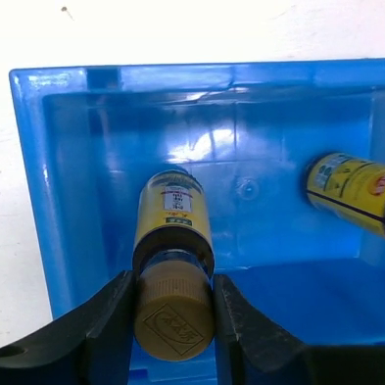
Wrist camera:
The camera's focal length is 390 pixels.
### Find the depth of the slim amber bottle located at (172,220). Round it.
Approximately 17 cm.

